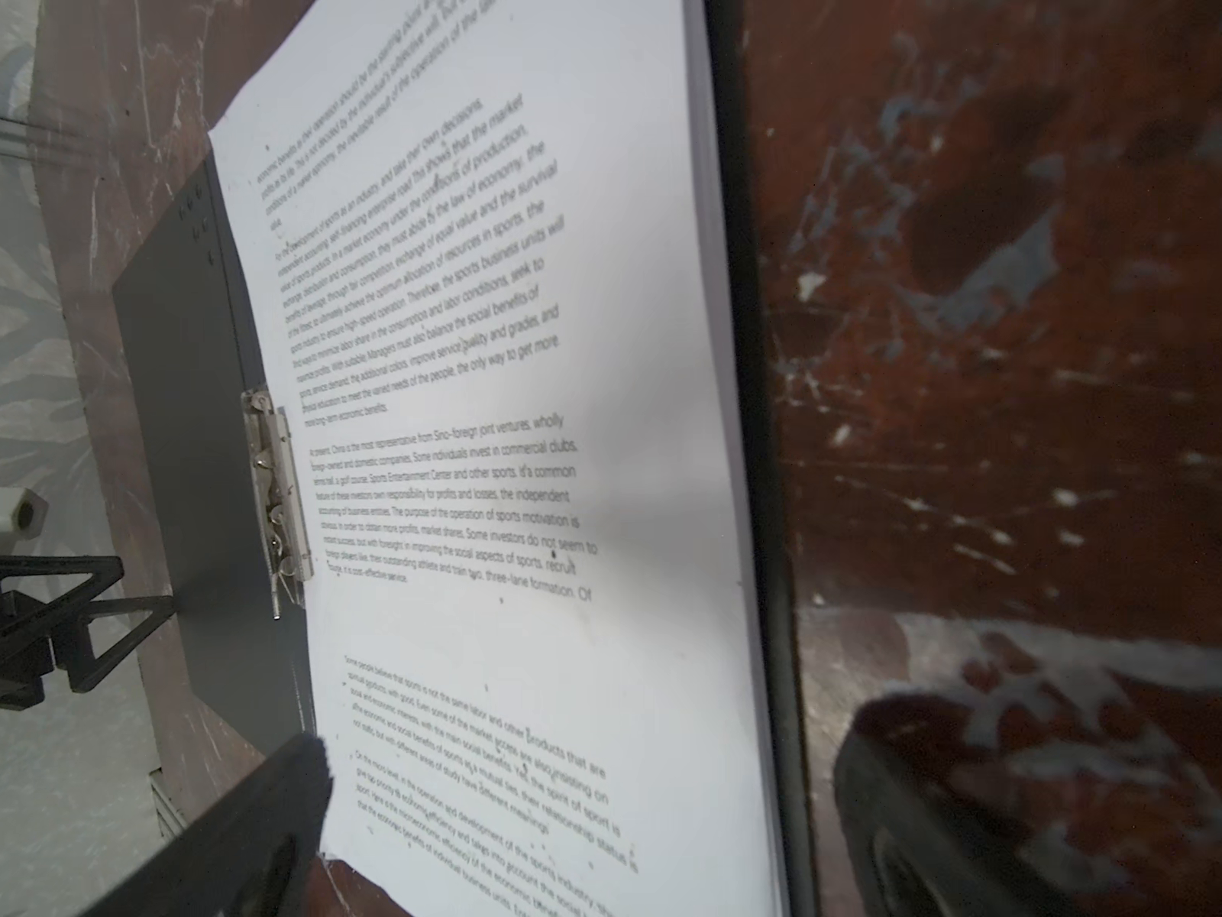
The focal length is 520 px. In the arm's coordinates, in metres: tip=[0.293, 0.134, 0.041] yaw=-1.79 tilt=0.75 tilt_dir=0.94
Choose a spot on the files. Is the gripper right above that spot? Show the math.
Files: at (512, 491)
Where the gripper would land: (658, 679)
Error right in the image: about -0.045 m
Error up in the image: about 0.034 m
Image right, in the arm's axes = (cos(yaw), sin(yaw)) = (cos(-1.79), sin(-1.79)) = (-0.217, -0.976)
Image up, in the arm's axes = (-sin(yaw), cos(yaw)) = (0.976, -0.217)
Move = error right * image right + error up * image up = -0.045 * (-0.217, -0.976) + 0.034 * (0.976, -0.217) = (0.043, 0.037) m
New position = tip + move = (0.293, 0.134) + (0.043, 0.037) = (0.336, 0.171) m
Distance to move = sqrt(0.043^2 + 0.037^2) = 0.057 m
Lined up (within 0.02 m)? 0.057 >= 0.02, so no
